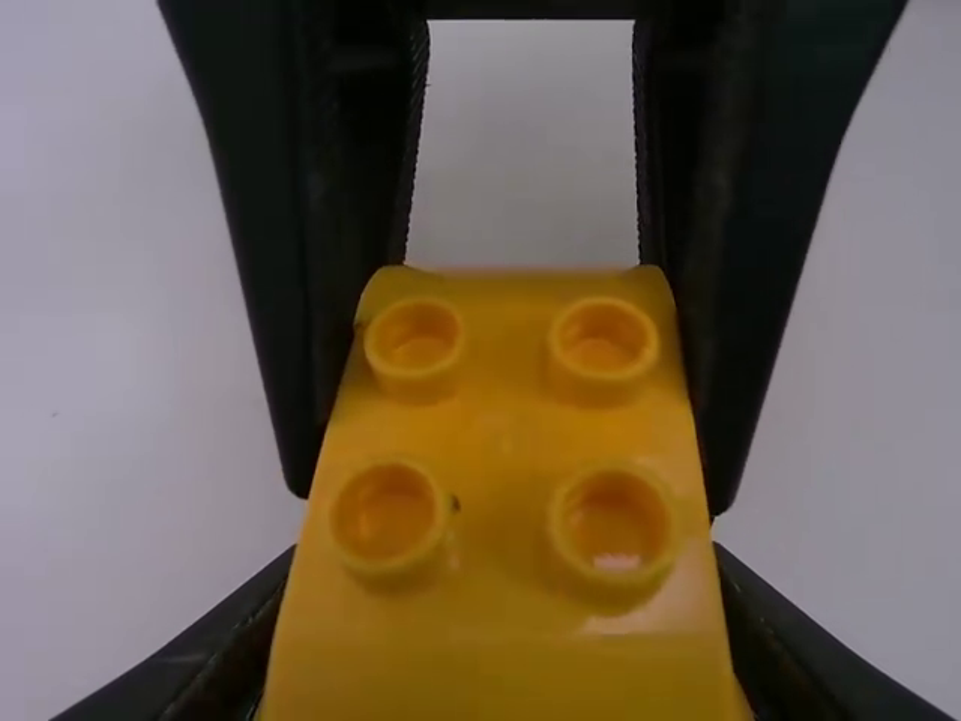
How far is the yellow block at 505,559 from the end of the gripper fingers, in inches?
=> 1.8
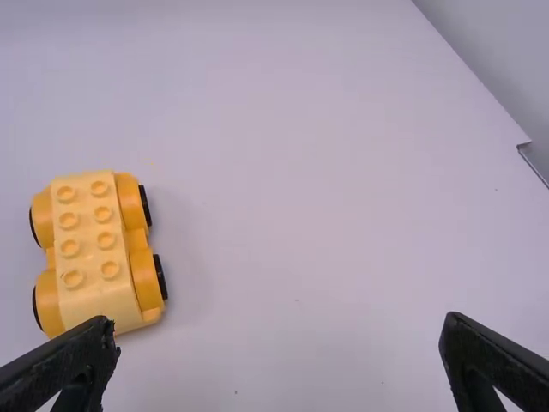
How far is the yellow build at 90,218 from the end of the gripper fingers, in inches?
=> 4.9
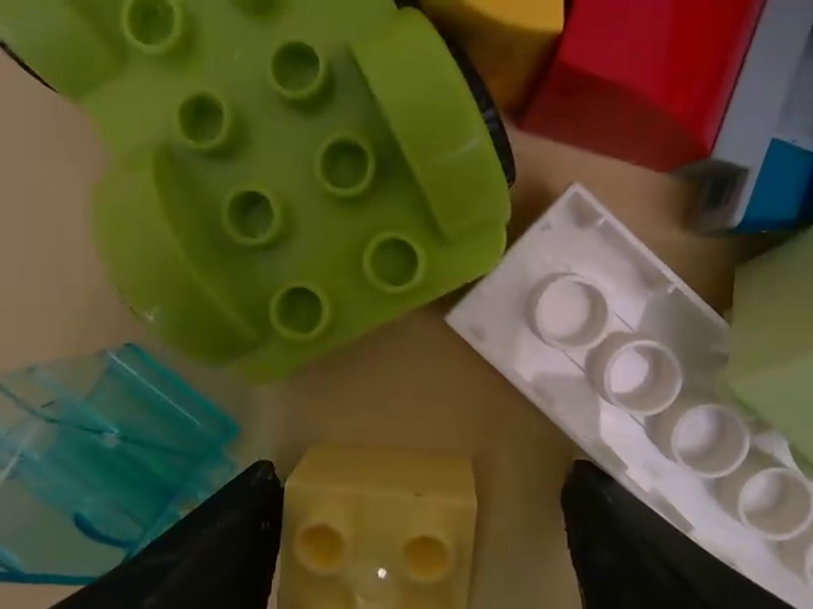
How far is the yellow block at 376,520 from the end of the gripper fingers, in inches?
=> 0.6
